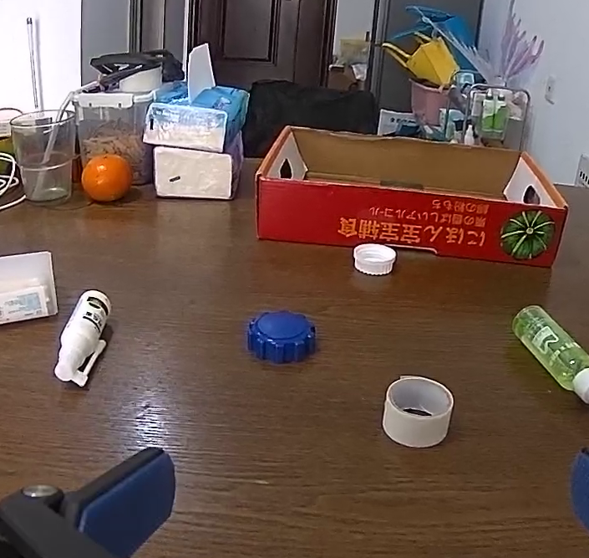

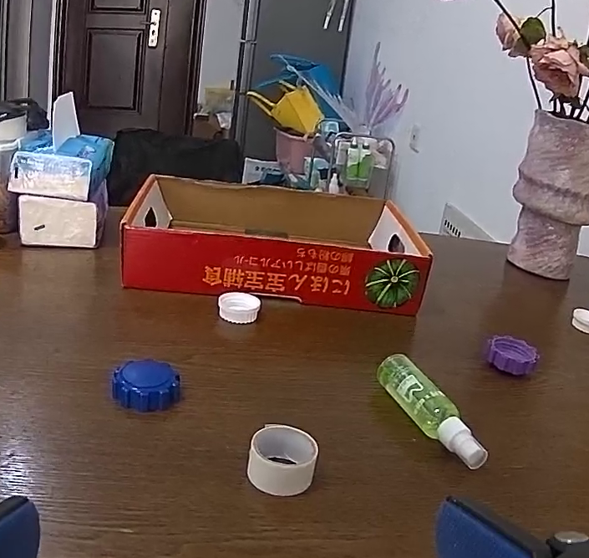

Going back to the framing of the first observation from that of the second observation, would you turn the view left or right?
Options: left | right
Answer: left
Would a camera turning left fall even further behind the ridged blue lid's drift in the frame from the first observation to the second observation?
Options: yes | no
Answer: no
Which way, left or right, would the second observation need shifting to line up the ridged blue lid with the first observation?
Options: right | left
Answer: right
